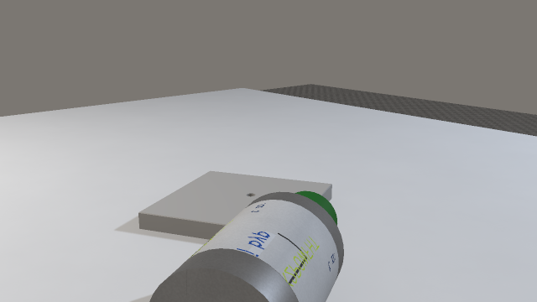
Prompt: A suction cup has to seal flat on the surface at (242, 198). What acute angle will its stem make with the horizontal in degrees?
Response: 89°.

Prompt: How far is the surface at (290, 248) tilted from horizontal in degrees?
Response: 36°.

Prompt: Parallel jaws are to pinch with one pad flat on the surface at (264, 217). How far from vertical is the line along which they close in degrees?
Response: 1°.

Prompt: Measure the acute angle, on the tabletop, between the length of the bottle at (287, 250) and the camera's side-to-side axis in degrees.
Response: 71°.

